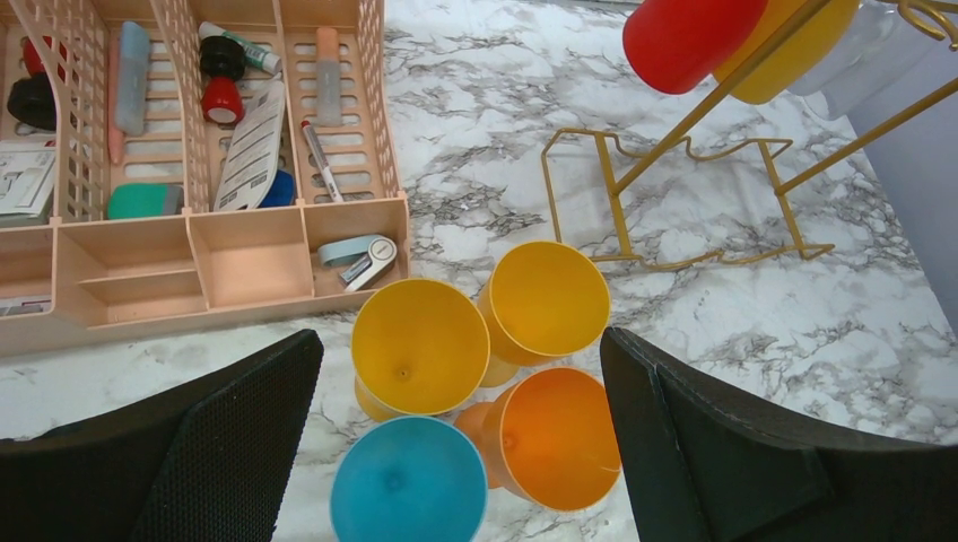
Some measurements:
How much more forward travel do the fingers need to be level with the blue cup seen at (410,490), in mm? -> That'd be 26 millimetres.
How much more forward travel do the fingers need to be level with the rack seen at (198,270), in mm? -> That'd be 161 millimetres.
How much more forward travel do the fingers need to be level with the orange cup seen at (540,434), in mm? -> That'd be 68 millimetres.
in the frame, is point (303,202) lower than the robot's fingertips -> No.
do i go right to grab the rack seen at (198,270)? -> no
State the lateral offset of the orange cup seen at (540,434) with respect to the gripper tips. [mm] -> It's 52 millimetres right.
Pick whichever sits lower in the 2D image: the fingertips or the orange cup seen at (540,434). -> The orange cup seen at (540,434) is lower in the 2D image.
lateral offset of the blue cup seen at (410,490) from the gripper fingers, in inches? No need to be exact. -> Best guess: 2 inches left.
